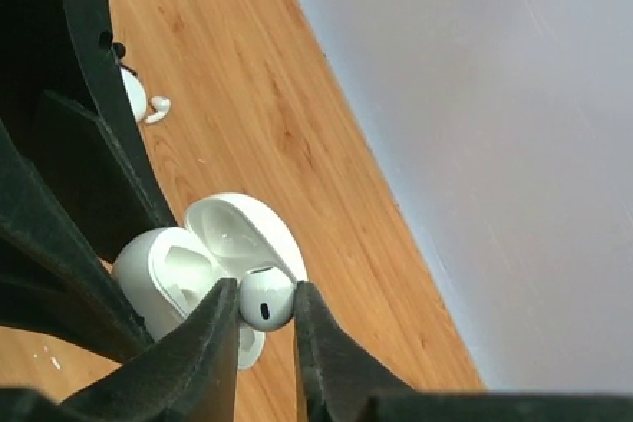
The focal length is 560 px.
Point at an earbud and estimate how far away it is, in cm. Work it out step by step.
Pixel: (264, 289)
Endpoints: (267, 267), (267, 330)
Size in pixels = 330 - 267 = 63 px
Real size: about 1.6 cm
Depth = focal length * real size / size in pixels = 560 * 1.6 / 63 = 14.2 cm
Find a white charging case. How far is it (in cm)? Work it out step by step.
Pixel: (233, 236)
Endpoints: (125, 292), (284, 226)
Size in pixels = sqrt((284 - 125)^2 + (292 - 226)^2) = 172 px
Real size: about 4.6 cm
Depth = focal length * real size / size in pixels = 560 * 4.6 / 172 = 15.0 cm
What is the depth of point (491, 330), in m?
0.741
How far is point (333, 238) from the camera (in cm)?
60.1
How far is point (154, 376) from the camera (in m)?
0.085
